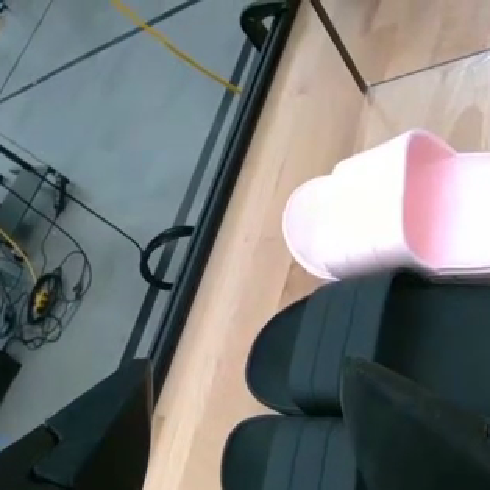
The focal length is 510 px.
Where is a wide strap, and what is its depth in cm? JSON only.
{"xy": [342, 311], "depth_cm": 31.3}
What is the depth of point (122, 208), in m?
2.420
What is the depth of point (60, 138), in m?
3.341
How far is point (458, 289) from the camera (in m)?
0.299
